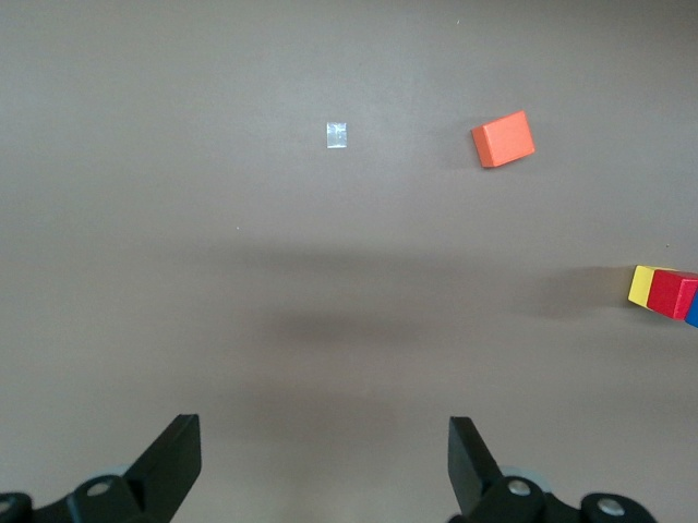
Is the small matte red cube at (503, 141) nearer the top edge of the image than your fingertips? yes
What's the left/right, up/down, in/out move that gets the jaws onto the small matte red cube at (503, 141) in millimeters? 180 mm to the right / 176 mm up / 328 mm forward
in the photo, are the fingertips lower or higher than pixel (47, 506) higher
